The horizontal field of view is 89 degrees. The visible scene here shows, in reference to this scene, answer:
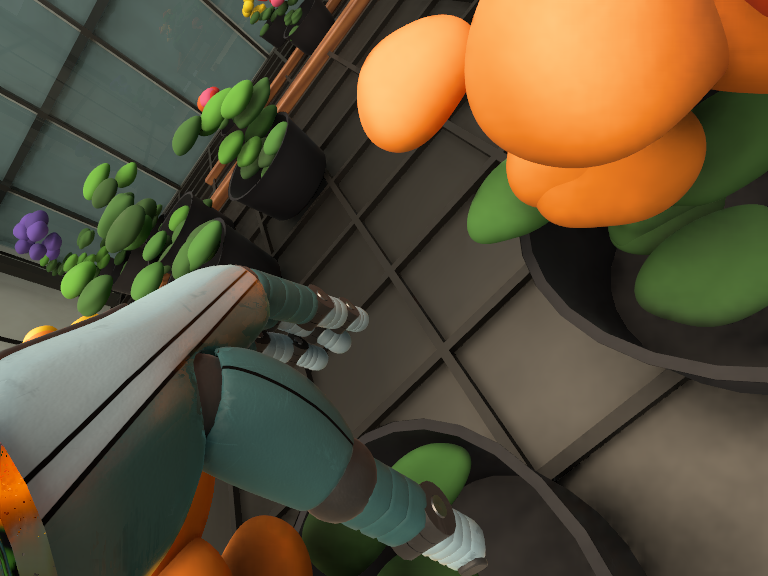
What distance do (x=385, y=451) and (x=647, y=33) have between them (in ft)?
1.270

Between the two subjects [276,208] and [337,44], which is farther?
[337,44]

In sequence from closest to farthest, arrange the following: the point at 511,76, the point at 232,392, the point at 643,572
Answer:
the point at 232,392
the point at 511,76
the point at 643,572

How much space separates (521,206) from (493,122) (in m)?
0.175

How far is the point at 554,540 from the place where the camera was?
1.315ft

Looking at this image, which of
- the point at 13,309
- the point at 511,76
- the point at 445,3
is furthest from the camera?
the point at 13,309

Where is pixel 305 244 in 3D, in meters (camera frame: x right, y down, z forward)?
(-0.218, -0.121, 1.088)

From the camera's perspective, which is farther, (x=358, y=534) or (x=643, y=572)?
(x=643, y=572)

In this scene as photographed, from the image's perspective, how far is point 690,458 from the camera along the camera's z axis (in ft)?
1.260

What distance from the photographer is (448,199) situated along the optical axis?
2.510 ft

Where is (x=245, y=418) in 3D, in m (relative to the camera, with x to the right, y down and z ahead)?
(-0.026, 0.024, 0.073)

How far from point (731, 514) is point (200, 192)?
10.618 feet

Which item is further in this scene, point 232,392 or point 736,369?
point 736,369

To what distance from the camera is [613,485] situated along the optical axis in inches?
16.41

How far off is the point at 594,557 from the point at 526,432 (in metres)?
0.275

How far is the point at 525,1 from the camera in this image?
0.095 metres

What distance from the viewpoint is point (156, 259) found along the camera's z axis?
144.0cm

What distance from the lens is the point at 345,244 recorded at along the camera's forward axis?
0.951 metres

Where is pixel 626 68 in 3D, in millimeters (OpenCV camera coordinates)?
(52, -47, 83)

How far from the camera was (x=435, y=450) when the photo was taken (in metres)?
0.317

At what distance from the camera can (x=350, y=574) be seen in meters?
0.237

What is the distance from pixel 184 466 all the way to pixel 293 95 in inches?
68.84

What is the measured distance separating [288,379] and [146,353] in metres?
0.027
